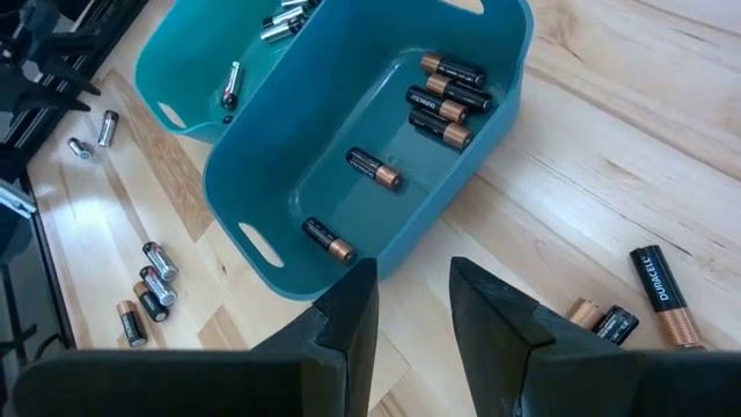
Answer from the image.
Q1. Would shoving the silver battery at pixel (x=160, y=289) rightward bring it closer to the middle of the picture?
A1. Yes

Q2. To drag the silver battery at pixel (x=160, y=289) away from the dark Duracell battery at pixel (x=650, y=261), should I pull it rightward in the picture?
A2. No

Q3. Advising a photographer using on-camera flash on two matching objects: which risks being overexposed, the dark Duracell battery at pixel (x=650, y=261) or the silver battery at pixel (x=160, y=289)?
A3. The dark Duracell battery

